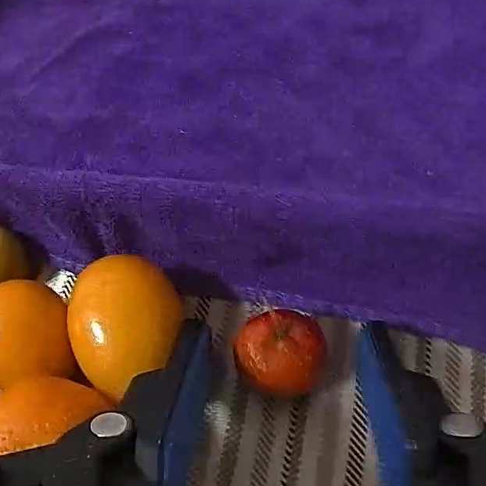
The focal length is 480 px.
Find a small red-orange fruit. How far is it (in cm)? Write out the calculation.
Location: (281, 353)
Edge pixels: (233, 354), (326, 354)
Size in the image = 326 − 233 = 93 px
Real size ≈ 2.3 cm
Distance = focal length × real size / size in the image = 480 × 2.3 / 93 = 11.9 cm
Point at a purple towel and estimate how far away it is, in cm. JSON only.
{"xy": [275, 116], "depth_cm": 17.6}
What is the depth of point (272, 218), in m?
0.112
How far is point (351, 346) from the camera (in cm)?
12.7
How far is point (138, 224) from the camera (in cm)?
12.3
